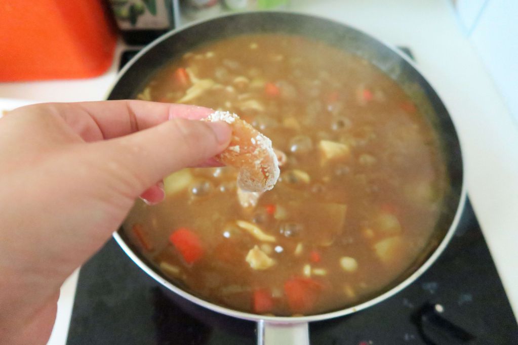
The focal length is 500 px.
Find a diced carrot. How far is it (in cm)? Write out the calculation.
Location: (302, 293)
Edges: (288, 303), (318, 282)
Size in pixels = sqrt((318 - 288)^2 + (303 - 282)^2) = 37 px
Real size ≈ 2.7 cm
Distance from the camera = focal length * real size / size in pixels = 500 * 2.7 / 37 = 36.5 cm
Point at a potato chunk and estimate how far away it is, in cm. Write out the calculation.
Location: (333, 151)
Edges: (318, 147), (350, 153)
Size in pixels = sqrt((350 - 318)^2 + (153 - 147)^2) = 33 px
Real size ≈ 2.7 cm
Distance from the camera = focal length * real size / size in pixels = 500 * 2.7 / 33 = 40.9 cm
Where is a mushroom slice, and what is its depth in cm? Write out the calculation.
Location: (255, 231)
Edges: (236, 221), (274, 242)
Size in pixels = sqrt((274 - 236)^2 + (242 - 221)^2) = 43 px
Real size ≈ 3.4 cm
Distance from the camera = focal length * real size / size in pixels = 500 * 3.4 / 43 = 39.5 cm
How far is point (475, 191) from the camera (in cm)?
42.8
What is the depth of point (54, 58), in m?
0.46
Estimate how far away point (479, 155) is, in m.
0.45
